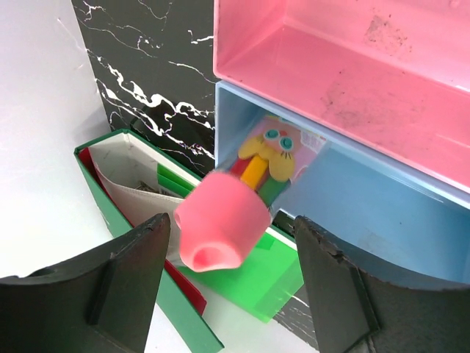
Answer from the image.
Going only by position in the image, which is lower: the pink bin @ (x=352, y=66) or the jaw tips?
the jaw tips
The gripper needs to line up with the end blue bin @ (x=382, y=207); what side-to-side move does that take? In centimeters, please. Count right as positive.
9.9
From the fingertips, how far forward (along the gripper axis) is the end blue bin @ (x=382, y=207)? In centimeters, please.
2.8
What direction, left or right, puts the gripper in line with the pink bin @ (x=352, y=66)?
right
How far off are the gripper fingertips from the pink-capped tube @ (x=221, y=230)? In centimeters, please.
2.6
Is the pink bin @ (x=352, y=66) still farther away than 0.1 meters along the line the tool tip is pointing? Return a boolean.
false
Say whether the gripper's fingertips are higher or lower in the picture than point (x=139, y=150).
lower
